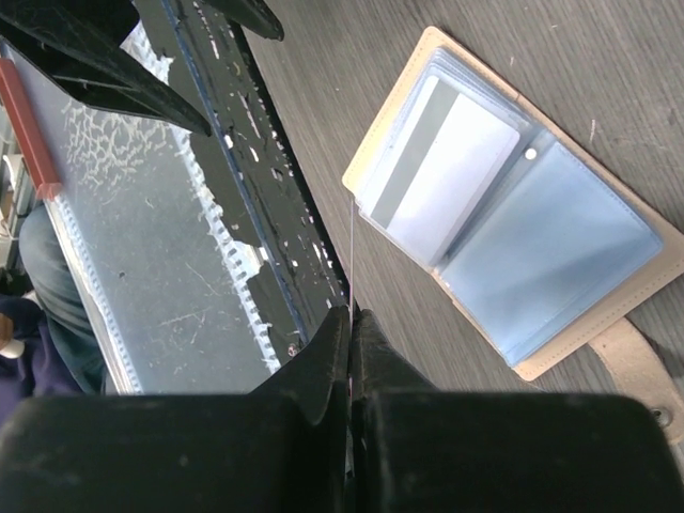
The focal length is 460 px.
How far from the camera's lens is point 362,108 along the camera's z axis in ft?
0.898

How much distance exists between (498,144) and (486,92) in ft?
0.080

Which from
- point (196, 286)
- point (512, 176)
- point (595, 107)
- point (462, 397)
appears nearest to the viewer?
point (462, 397)

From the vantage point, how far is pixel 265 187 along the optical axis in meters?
0.355

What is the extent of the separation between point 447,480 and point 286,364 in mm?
71

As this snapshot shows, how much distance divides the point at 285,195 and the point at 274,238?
0.040 metres

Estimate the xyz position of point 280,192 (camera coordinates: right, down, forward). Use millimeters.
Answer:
(-45, -47, 345)

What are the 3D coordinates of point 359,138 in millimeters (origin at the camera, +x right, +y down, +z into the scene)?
(11, -72, 281)

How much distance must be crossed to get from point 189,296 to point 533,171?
1.231 ft

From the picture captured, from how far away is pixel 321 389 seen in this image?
8.2 centimetres

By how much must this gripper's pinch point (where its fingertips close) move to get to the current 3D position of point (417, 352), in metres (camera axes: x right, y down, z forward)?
(0.045, 0.040, 0.139)

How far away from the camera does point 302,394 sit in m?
0.079

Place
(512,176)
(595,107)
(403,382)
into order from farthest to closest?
(512,176) → (595,107) → (403,382)

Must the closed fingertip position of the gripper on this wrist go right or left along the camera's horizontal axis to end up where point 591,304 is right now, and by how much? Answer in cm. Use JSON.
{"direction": "right", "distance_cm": 10.5}

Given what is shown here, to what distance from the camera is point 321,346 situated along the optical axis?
0.106 m

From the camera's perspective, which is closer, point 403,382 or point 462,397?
point 462,397

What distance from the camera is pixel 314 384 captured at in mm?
85

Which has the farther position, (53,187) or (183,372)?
(53,187)

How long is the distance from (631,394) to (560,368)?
0.036 meters

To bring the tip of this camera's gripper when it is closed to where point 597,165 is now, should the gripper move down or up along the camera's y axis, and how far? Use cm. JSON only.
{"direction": "up", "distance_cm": 5.8}

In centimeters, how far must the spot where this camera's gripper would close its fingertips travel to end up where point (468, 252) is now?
11.0

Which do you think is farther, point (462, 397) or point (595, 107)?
point (595, 107)

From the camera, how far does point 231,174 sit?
14.80 inches

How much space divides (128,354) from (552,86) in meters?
0.636

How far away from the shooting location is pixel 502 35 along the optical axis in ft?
0.682

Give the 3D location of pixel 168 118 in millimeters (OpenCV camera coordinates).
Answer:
(-90, -72, 243)

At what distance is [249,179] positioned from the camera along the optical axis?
0.369m
